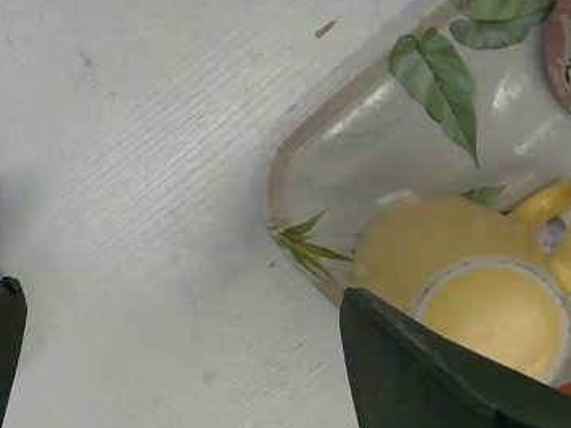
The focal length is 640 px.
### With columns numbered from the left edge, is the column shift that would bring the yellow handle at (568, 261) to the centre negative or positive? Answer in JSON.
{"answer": "negative"}

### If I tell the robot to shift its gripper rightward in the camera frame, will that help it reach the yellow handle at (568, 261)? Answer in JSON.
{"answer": "yes"}

